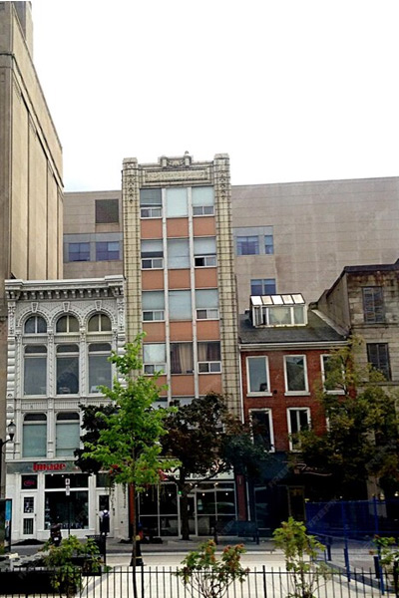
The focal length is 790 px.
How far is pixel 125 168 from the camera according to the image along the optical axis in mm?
50938

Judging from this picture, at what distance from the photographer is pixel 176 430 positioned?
40875mm

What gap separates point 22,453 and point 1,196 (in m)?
16.0

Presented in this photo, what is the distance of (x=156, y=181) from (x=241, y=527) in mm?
22485

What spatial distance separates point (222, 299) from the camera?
49438 millimetres

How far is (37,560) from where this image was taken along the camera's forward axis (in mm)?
24250

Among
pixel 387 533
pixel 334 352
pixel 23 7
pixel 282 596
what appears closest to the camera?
pixel 282 596

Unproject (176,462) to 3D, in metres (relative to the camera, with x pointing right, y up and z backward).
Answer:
(-0.75, -5.22, -25.02)

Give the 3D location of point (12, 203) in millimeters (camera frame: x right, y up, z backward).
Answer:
(-11840, 6031, -49781)

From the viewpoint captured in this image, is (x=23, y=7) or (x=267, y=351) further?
(x=23, y=7)

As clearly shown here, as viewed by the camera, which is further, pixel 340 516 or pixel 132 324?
pixel 132 324

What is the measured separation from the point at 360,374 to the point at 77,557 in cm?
2246

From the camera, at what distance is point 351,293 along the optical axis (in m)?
48.7

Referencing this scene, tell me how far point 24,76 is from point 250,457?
31193 mm

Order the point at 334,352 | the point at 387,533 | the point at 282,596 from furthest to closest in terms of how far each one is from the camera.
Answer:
the point at 334,352, the point at 387,533, the point at 282,596

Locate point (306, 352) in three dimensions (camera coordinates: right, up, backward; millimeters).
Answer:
(6546, -3258, -48000)

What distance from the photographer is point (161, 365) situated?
48.7 meters

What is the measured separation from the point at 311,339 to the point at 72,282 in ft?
49.6

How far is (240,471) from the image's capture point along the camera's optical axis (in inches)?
1656

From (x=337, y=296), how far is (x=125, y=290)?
1399 cm

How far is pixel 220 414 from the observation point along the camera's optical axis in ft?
141

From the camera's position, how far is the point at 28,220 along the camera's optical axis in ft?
179
